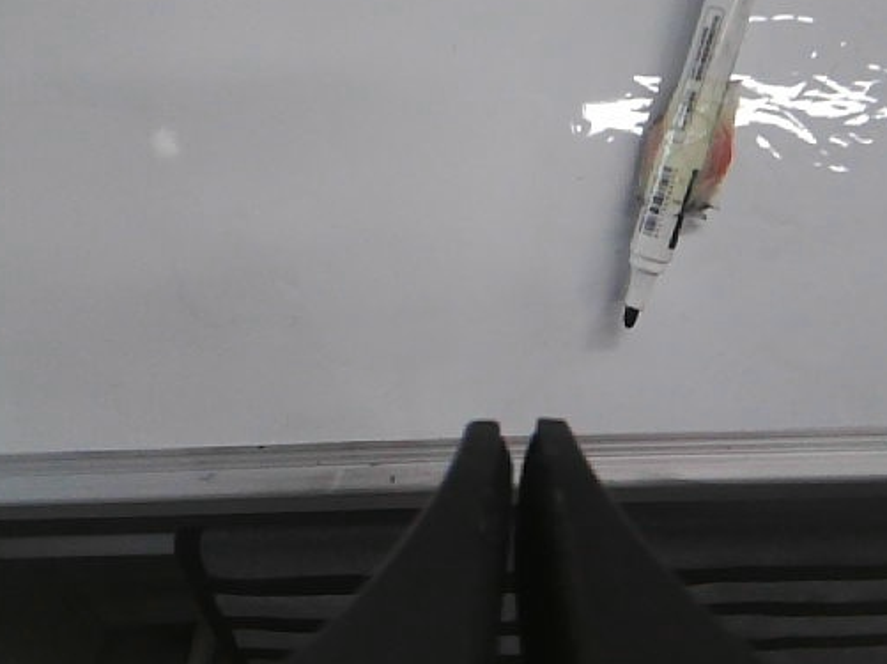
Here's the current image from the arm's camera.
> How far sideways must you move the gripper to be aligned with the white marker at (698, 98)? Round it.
Best guess: 6 centimetres to the right.
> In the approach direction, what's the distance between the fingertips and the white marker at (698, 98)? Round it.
The white marker at (698, 98) is 18 centimetres ahead.
